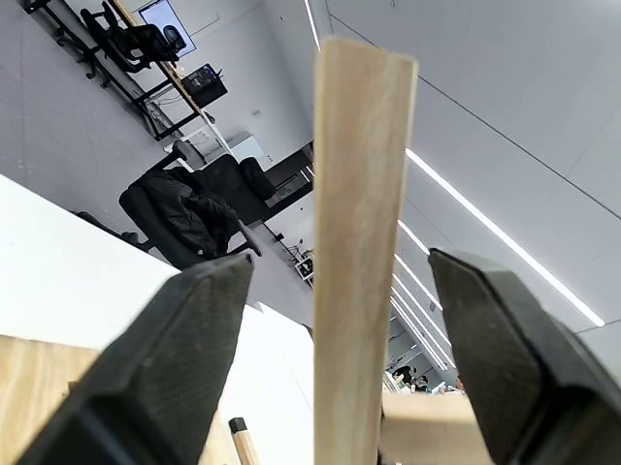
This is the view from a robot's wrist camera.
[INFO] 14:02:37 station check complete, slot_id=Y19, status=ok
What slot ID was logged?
The logged slot ID is Y19.
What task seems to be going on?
The gripper seems to be handling or lining up with a piece of wood.
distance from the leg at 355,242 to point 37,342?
30.1 cm
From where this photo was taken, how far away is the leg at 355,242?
8.3 cm
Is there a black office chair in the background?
Yes, there is a black office chair in the background.
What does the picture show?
A tilted close-up view shows dark gripper fingers on either side of an upright piece of light wood, with an office-like room behind.
